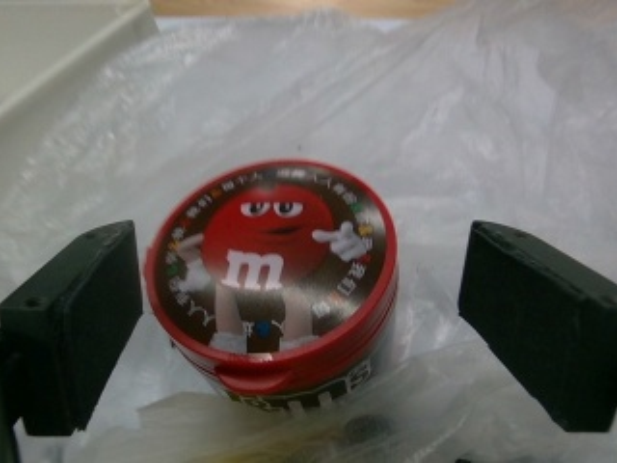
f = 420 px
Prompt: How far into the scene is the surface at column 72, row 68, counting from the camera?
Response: Estimated at 18.4 centimeters.

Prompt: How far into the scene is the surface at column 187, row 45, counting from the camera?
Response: Estimated at 16.1 centimeters.

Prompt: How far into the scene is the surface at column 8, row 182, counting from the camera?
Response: Estimated at 17.2 centimeters.

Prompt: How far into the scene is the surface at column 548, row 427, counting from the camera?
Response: Estimated at 12.3 centimeters.

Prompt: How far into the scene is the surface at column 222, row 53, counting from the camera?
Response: Estimated at 16.2 centimeters.

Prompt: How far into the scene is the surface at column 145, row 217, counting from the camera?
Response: Estimated at 14.8 centimeters.

